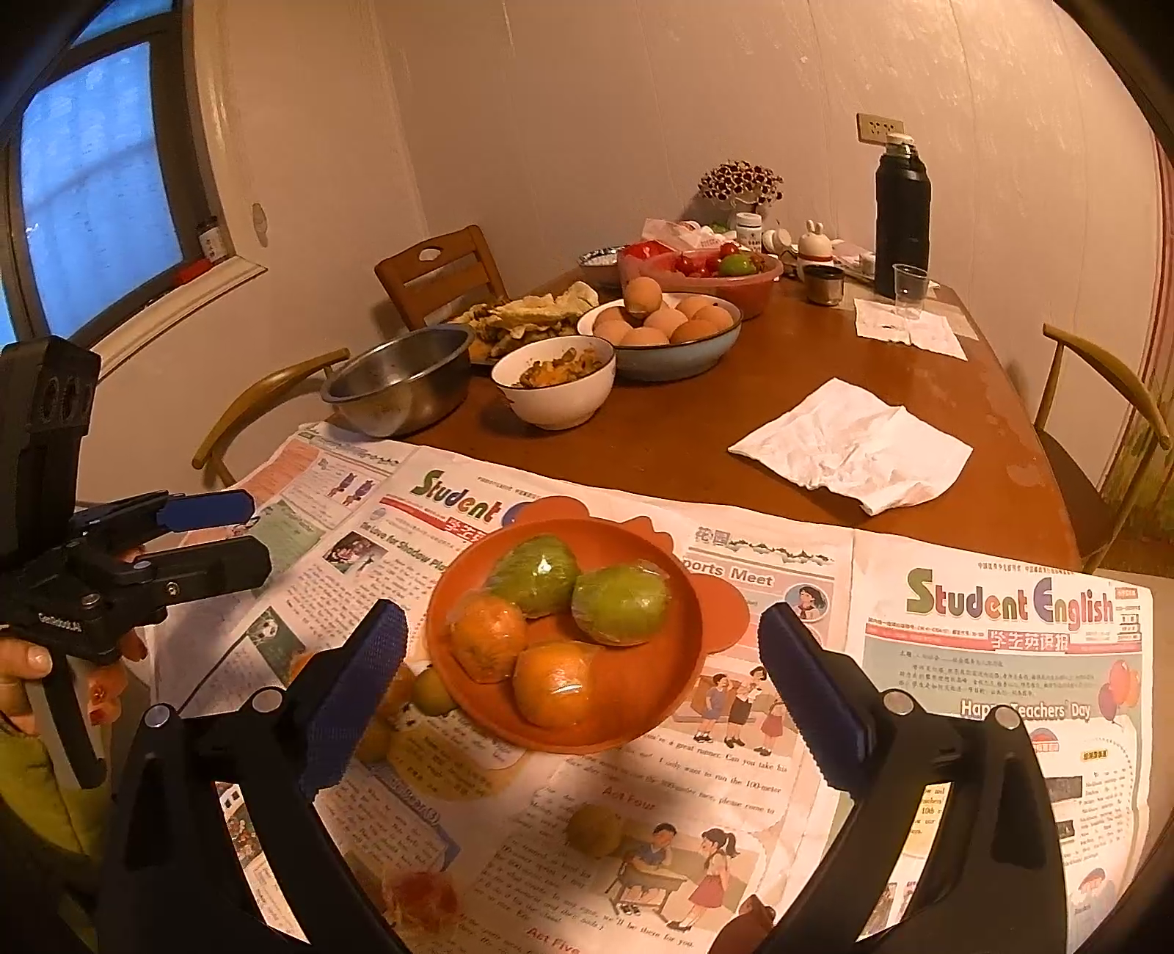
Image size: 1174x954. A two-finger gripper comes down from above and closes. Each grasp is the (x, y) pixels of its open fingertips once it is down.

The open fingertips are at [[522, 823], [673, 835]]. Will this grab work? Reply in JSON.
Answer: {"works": true}

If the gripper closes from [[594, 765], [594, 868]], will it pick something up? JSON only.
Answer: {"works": false, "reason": "blocked"}

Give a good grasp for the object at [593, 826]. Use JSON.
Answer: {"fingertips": [[564, 867], [628, 794]]}

